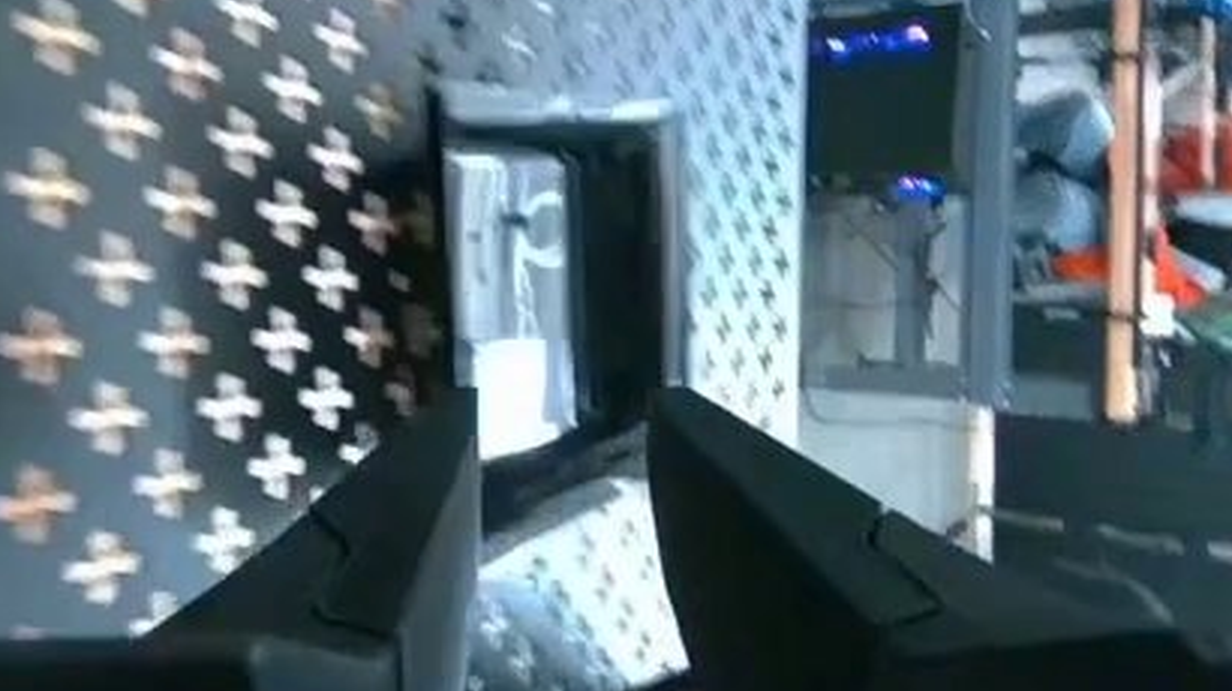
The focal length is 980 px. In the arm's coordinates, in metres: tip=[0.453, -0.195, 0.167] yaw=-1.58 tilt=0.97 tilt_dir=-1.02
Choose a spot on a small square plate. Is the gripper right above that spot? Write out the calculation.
Small square plate: pixel (539, 286)
Going straight down, the gripper lands at: (350, 406)
Error right in the image ≈ 0.033 m
Error up in the image ≈ 0.017 m
Image right, in the arm's axes = (cos(yaw), sin(yaw)) = (cos(-1.58), sin(-1.58)) = (-0.009, -1.000)
Image up, in the arm's axes = (-sin(yaw), cos(yaw)) = (1.000, -0.009)
Move = error right * image right + error up * image up = 0.033 * (-0.009, -1.000) + 0.017 * (1.000, -0.009) = (0.017, -0.033) m
Target = tip + move = (0.453, -0.195) + (0.017, -0.033) = (0.470, -0.228) m
Length of the move = sqrt(0.017^2 + (-0.033)^2) = 0.037 m
Lined up (within 0.02 m)? 0.037 >= 0.02, so no
